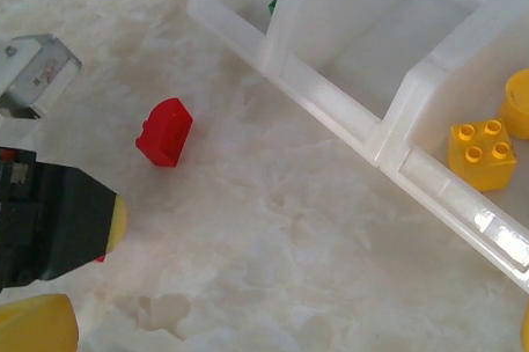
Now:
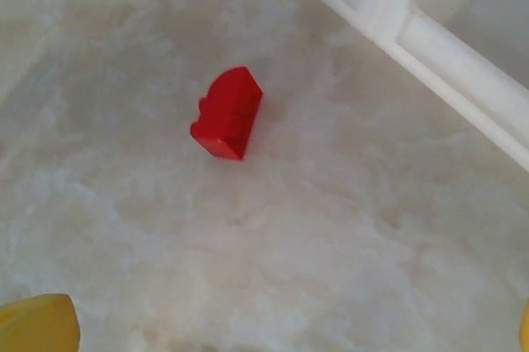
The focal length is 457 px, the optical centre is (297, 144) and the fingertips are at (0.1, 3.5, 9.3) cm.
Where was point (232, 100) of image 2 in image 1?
[167, 121]
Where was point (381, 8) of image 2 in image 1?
[269, 54]
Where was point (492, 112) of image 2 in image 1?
[338, 119]
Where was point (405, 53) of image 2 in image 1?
[285, 84]
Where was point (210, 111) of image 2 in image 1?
[150, 129]
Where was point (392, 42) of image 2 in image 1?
[277, 77]
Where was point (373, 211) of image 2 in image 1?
[266, 195]
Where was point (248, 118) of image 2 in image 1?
[181, 137]
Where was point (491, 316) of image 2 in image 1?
[342, 258]
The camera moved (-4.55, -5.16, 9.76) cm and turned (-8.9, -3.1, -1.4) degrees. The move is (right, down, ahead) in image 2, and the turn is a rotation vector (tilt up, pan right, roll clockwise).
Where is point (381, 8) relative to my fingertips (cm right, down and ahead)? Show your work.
In image 1: (269, 54)
Lens distortion: small
With the camera's turn undone = (269, 54) rotated by (8.9, 3.1, 1.4) degrees = (296, -23)
Disparity in x = 296 − 381 = -85 px
Pixels from centre = 296 − 297 = -1 px
Depth = (focal length × move right − pixels from centre × move ahead) ÷ disparity = (457 × (-4.55) − (-1) × 9.76) ÷ (-85) = (-2079.35 − (-9.76)) ÷ (-85) = -2069.59 ÷ (-85) = 24.3 cm
Right of the camera = (x − centre x) × depth ÷ focal length = (381 − 297) × 24.3 ÷ 457 = 4.5 cm
Down from the camera = (y − centre y) × depth ÷ focal length = (8 − 144) × 24.3 ÷ 457 = -7.2 cm
From the fingertips = (right, down, depth) − fingertips = (4.5, -7.2, 24.3) − (0.1, 3.5, 9.3) = (4.4, -10.7, 15.0) cm
If I closed now, would that point be between the fingertips? no
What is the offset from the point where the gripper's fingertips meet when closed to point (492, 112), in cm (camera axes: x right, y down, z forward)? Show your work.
In image 1: (338, 119)
Lens distortion: small
With the camera's turn undone = (338, 119) rotated by (8.9, 3.1, 1.4) degrees = (366, 48)
Disparity in x = 366 − 492 = -126 px
Pixels from centre = 366 − 297 = 69 px
Depth = (focal length × move right − pixels from centre × move ahead) ÷ disparity = (457 × (-4.55) − 69 × 9.76) ÷ (-126) = (-2079.35 − 673.44) ÷ (-126) = -2752.79 ÷ (-126) = 21.8 cm
Right of the camera = (x − centre x) × depth ÷ focal length = (492 − 297) × 21.8 ÷ 457 = 9.3 cm
Down from the camera = (y − centre y) × depth ÷ focal length = (112 − 144) × 21.8 ÷ 457 = -1.5 cm
From the fingertips = (right, down, depth) − fingertips = (9.3, -1.5, 21.8) − (0.1, 3.5, 9.3) = (9.2, -5.0, 12.5) cm
If I closed now, would that point be between the fingertips? no
